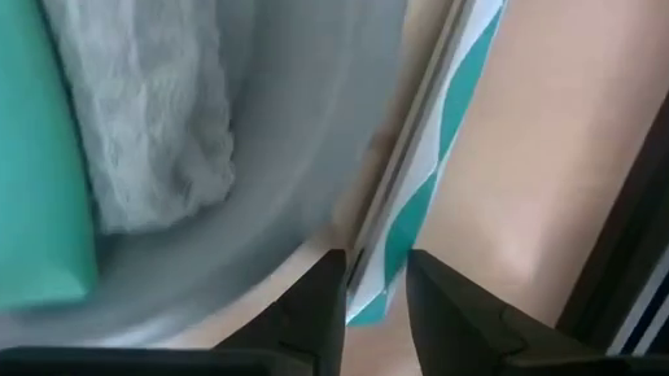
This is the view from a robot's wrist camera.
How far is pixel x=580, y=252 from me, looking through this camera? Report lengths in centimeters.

Maybe 14.9 centimeters.

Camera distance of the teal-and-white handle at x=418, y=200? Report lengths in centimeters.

It's about 10.7 centimeters away.

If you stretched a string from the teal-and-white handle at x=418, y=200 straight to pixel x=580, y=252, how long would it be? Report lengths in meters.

Around 0.081 meters.

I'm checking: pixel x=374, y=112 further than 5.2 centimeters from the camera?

Yes

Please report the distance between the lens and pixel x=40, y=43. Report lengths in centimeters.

Approximately 6.2 centimeters.

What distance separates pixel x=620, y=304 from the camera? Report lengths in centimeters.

Estimated at 15.5 centimeters.

